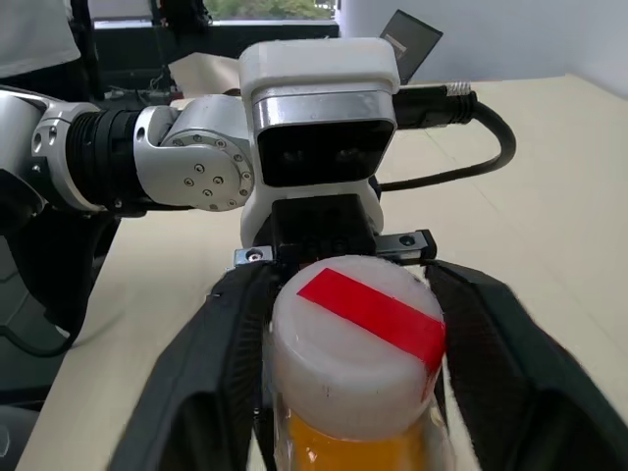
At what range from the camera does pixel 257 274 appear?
9.2 cm

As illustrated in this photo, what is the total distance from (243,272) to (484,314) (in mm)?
53

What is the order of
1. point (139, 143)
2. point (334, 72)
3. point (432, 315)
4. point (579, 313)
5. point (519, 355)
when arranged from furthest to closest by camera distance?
point (579, 313)
point (139, 143)
point (334, 72)
point (432, 315)
point (519, 355)

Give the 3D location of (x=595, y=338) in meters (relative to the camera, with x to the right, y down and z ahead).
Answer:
(0.214, 0.078, 0.284)

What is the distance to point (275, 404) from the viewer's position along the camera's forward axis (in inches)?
3.89

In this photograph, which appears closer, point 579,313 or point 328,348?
point 328,348

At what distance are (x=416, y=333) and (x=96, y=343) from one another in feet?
0.910

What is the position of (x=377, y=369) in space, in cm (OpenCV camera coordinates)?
(1.3, 2.7, 7.6)

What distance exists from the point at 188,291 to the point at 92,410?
10.9 centimetres

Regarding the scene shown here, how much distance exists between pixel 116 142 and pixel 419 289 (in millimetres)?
200

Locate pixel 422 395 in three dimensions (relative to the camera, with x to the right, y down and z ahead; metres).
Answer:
(0.023, 0.033, 0.079)

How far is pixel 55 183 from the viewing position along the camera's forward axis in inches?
8.87

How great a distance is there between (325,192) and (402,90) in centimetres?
4.5

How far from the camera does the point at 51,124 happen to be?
0.220 m

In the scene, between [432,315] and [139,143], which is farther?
[139,143]

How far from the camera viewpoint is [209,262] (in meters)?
0.351

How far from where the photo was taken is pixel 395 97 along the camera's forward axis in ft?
0.413

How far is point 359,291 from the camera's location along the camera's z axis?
0.288 feet

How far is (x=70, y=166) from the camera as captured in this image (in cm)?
22.2

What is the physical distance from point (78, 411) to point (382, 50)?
0.272 m

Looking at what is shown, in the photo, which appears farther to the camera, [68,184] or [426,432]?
[68,184]

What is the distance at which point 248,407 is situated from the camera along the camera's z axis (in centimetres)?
7.5

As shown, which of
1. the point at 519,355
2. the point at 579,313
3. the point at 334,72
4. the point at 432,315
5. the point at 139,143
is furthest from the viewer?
the point at 579,313
